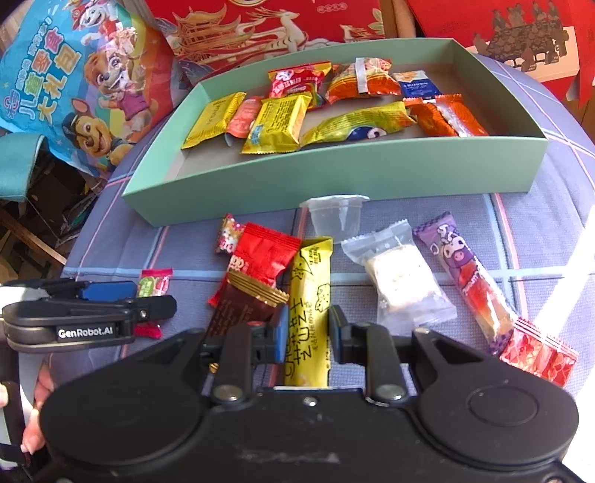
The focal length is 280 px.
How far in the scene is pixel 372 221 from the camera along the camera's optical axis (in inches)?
8.12

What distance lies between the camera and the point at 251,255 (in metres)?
0.19

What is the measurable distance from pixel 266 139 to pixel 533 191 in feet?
0.85

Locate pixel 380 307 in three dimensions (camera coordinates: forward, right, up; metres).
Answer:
(0.155, 0.042, -0.037)

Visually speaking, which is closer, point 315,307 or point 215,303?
point 315,307

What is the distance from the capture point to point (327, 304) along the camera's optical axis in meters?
0.14

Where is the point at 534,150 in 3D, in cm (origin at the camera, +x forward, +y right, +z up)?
(14.3, 16.6, 6.9)

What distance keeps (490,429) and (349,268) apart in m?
0.16

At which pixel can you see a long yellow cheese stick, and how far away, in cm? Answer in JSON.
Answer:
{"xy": [310, 308], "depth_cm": 13.6}

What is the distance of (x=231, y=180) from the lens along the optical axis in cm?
20.5

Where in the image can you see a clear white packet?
[402, 286]

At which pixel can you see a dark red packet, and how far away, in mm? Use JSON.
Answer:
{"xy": [242, 308], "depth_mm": 176}

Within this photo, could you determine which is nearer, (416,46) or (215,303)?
(215,303)

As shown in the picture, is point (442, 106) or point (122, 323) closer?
point (122, 323)

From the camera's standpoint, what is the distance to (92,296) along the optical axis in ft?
0.64

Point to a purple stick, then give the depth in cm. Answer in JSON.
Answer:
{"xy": [461, 275], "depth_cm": 15.3}

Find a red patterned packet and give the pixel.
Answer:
(539, 352)

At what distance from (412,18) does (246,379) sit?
0.54 meters

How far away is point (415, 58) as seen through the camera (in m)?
0.29

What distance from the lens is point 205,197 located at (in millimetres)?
225

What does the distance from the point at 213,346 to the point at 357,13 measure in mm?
391

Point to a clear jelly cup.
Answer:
[336,215]

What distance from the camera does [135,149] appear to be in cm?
42.2
